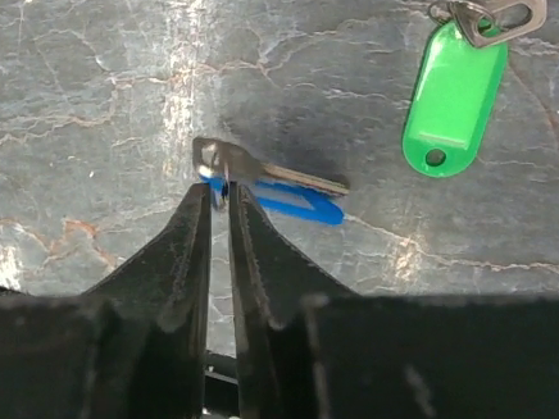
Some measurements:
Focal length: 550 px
(1) If y grows downward from the top of the photo, does the plain silver key at (223, 160) have a bigger y than the green-headed key at (462, 71)?
Solution: yes
(2) If this picture were rotated 90 degrees counterclockwise, which of the green-headed key at (462, 71) or the blue-headed key at (291, 192) would be further left?
Solution: the green-headed key
(3) If I want a cropped picture showing the green-headed key at (462, 71) without the plain silver key at (223, 160), should I cut from the left or right side?
Solution: left
(4) Does dragging the green-headed key at (462, 71) leftward take it away from the middle of the image?
Solution: no
